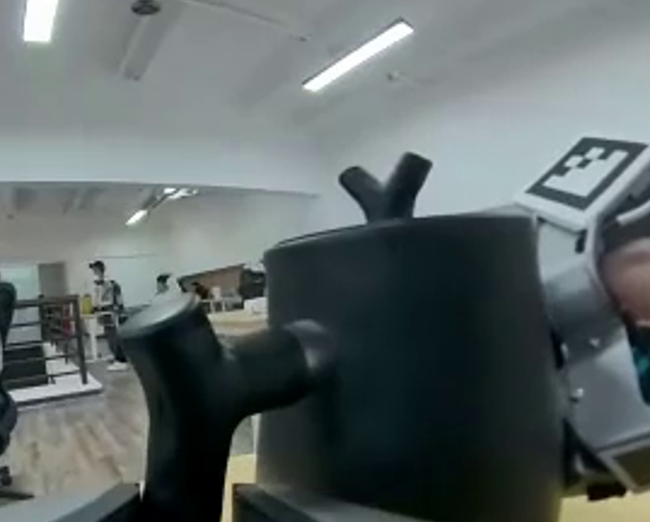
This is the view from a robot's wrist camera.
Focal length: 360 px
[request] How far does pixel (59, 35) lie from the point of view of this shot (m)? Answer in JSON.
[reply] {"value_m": 2.6}
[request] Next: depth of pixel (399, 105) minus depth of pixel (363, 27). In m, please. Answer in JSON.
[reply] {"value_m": 1.0}
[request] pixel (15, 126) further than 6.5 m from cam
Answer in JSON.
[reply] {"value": false}
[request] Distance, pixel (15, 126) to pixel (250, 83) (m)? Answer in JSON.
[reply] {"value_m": 2.8}
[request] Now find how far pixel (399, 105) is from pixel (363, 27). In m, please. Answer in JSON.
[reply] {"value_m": 1.2}
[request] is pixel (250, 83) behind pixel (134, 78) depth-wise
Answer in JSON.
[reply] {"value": true}
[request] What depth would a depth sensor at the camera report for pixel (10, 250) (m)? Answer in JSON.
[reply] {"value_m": 3.8}
